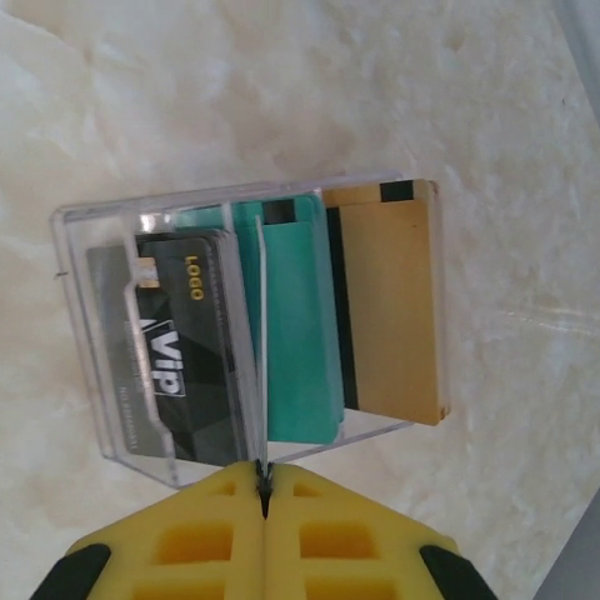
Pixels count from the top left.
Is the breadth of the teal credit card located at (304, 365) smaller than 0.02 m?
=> nope
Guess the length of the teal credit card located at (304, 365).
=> 0.09 m
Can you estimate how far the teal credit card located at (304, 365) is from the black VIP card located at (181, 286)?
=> 0.05 m
